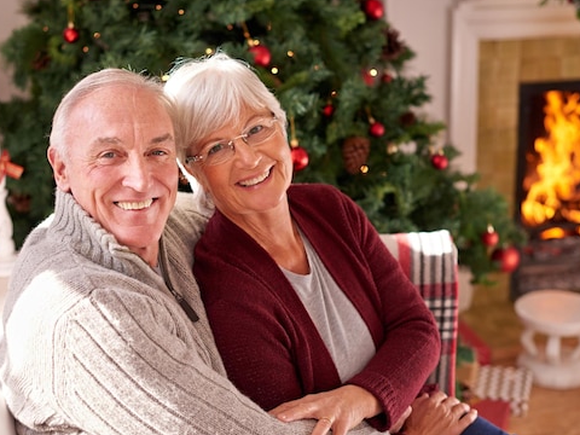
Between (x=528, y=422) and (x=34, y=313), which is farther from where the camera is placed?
(x=528, y=422)

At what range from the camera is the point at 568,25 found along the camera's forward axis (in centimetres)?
330

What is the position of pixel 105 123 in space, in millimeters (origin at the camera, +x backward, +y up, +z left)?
(-1302, 144, 284)

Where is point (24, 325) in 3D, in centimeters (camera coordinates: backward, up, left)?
(-120, -15, 38)

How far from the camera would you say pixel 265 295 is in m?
1.47

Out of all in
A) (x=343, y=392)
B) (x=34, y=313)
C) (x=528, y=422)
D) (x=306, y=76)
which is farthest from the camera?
(x=528, y=422)

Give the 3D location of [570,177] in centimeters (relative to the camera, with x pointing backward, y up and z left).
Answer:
(-356, 17, -116)

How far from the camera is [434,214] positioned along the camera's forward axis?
8.21 feet

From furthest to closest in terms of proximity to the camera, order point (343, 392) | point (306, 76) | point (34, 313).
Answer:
point (306, 76), point (343, 392), point (34, 313)

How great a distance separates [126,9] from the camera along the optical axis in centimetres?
219

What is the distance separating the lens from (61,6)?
2295 millimetres

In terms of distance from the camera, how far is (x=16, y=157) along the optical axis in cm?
243

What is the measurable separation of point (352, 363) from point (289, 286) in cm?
19

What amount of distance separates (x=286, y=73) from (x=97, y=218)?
3.39ft

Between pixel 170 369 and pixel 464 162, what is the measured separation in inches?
91.3

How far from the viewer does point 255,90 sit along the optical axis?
1.55 metres

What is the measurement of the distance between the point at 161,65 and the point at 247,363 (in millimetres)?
1035

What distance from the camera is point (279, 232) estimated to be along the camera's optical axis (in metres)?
1.62

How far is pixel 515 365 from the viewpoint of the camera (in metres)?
3.14

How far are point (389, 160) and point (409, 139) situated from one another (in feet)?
0.29

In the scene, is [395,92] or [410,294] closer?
[410,294]

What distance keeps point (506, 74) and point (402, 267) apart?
67.3 inches

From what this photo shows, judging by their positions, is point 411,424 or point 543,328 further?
point 543,328
